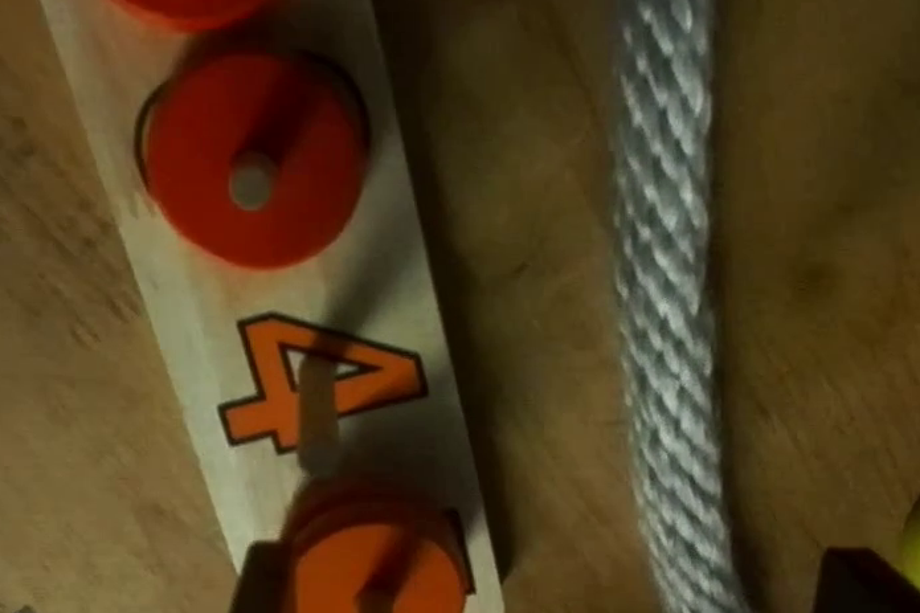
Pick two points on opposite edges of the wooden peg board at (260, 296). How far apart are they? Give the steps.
Actual size ~ 5.2 cm
Endpoints: (152, 322), (426, 257)
Size in the image = sqrt((426 - 152)**2 + (322 - 257)**2) = 282 px
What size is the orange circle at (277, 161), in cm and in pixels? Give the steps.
Actual size ~ 3.6 cm
Endpoints: (146, 161), (366, 161)
Size in the image = 366 - 146 = 220 px
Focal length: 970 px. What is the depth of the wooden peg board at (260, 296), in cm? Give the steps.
Depth = focal length * actual size / size in the image = 970 * 5.2 / 282 = 17.9 cm
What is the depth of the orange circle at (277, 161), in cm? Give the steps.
Depth = focal length * actual size / size in the image = 970 * 3.6 / 220 = 15.9 cm
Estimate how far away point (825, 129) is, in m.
0.190
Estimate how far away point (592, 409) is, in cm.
20.7
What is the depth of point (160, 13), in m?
0.150
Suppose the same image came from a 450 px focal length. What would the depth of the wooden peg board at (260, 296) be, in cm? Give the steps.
Depth = focal length * actual size / size in the image = 450 * 5.2 / 282 = 8.3 cm
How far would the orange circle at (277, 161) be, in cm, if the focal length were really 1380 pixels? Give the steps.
Depth = focal length * actual size / size in the image = 1380 * 3.6 / 220 = 22.6 cm
